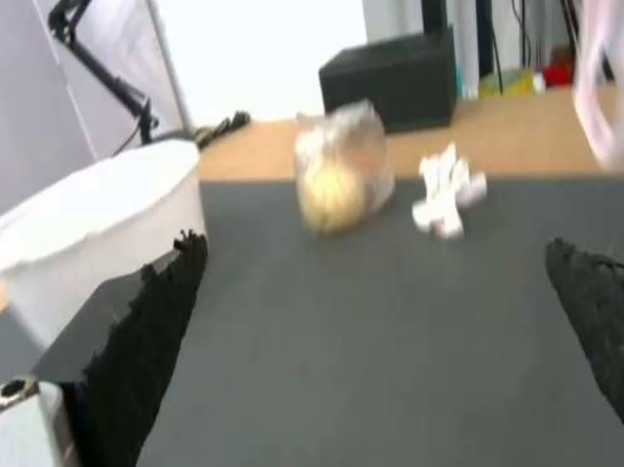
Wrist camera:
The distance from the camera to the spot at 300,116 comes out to 86.0 cm.
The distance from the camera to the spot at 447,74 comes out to 56.8 cm.
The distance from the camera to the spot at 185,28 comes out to 96.0 cm.
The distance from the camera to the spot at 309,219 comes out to 44.8 cm.
